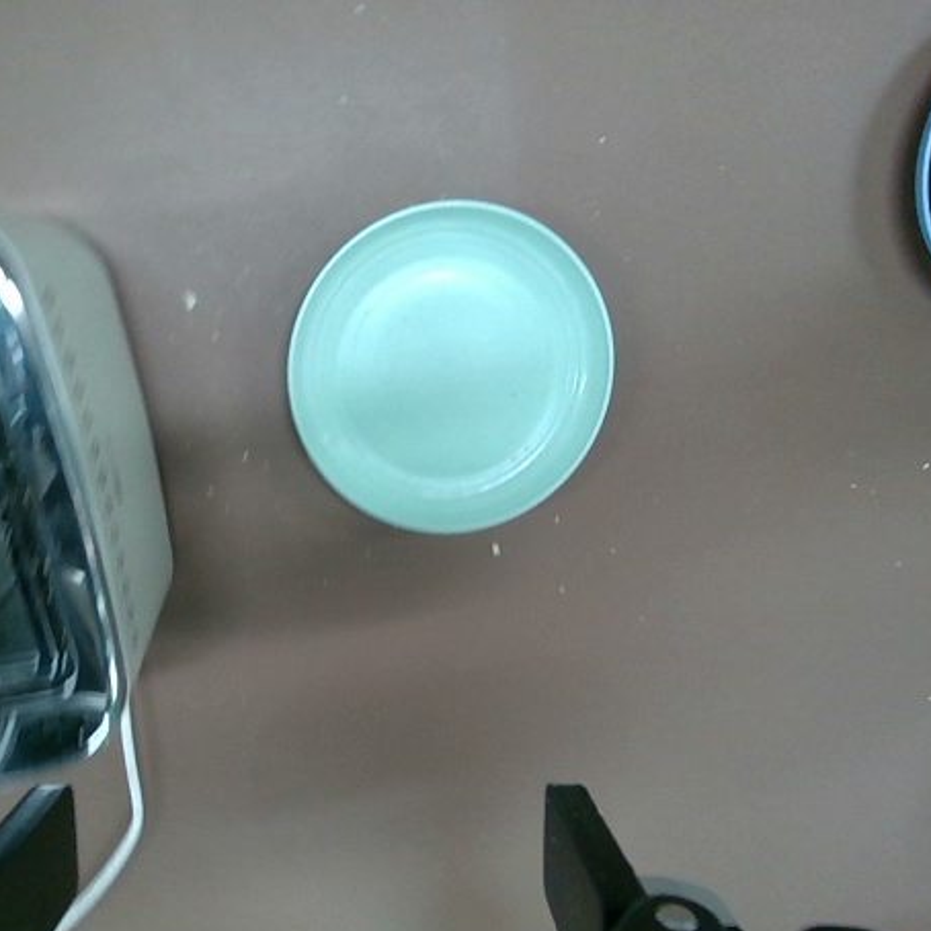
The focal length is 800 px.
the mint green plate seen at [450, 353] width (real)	198 mm.
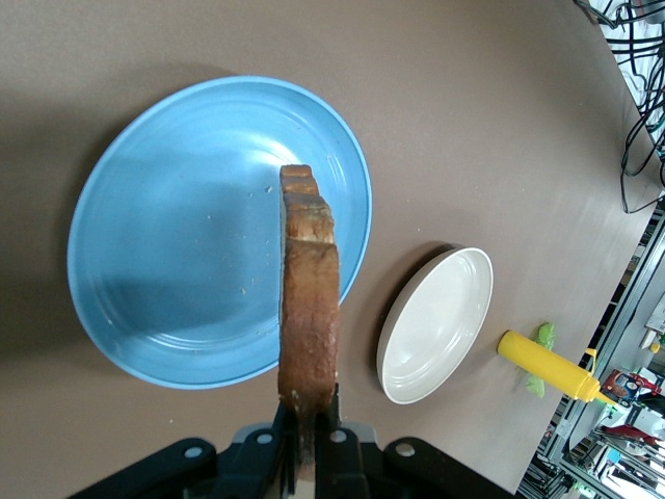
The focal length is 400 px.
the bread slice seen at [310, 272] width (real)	19 mm.
